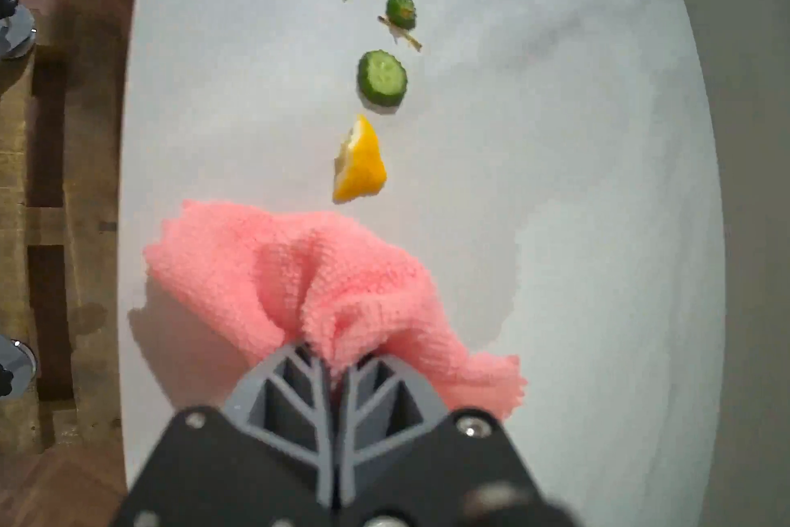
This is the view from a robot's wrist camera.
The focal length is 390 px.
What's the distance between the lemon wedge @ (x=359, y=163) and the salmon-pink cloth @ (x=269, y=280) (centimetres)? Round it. around 8cm
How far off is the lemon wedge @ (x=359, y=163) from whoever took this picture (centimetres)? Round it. around 18cm
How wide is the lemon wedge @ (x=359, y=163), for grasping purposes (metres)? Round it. around 0.02m
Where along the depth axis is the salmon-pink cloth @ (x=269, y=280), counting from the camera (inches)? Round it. around 5in
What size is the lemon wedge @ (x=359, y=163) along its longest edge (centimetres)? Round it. around 4cm
